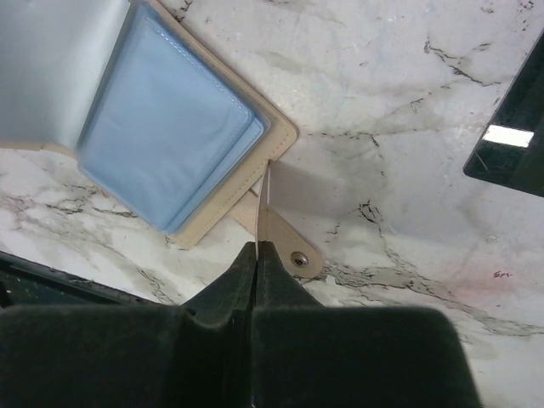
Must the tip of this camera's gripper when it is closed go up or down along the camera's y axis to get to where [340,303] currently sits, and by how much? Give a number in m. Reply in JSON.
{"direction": "down", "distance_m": 0.038}

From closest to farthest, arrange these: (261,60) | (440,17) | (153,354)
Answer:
(153,354) < (440,17) < (261,60)

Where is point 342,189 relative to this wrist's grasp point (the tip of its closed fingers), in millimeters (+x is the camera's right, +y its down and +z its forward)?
(38, -27, 7)

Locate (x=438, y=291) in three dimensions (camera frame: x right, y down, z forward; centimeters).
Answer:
(8.5, 4.4, 17.2)

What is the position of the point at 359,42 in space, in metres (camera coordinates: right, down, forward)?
(0.031, -0.060, 0.122)

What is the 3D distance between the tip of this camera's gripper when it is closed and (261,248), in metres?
0.018

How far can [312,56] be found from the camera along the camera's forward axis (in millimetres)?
129

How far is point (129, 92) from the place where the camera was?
0.148 metres

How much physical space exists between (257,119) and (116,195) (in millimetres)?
97

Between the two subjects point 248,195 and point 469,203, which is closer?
point 469,203

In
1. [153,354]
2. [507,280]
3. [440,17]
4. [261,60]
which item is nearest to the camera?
[153,354]

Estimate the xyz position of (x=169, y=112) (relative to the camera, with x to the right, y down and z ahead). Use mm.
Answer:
(-46, -41, 148)

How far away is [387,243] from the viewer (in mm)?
165

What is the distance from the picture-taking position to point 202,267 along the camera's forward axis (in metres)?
0.213

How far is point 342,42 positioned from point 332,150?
0.043m

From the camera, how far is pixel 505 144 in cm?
12.6

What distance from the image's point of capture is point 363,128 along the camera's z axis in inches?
5.45

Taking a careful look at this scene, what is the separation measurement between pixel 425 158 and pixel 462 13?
53mm

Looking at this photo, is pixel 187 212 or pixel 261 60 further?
pixel 187 212

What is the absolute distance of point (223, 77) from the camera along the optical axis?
143 mm

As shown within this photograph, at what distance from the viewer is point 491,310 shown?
0.557 ft

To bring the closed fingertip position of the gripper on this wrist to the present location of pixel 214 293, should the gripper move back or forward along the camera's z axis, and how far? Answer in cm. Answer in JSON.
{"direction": "back", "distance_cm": 6.1}

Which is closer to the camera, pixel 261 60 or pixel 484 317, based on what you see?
pixel 261 60

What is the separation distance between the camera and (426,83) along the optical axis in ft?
0.404

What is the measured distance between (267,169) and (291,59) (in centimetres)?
5.0

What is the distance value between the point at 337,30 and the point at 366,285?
12.8 cm

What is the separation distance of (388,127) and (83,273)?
0.796ft
